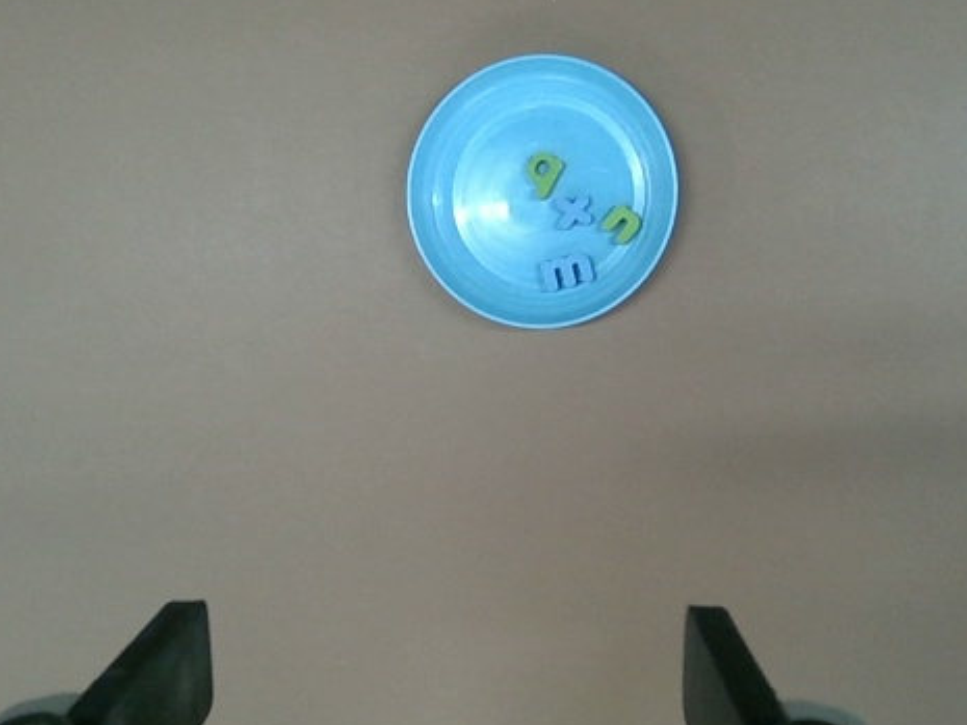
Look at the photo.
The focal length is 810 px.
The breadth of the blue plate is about 19.9 centimetres.
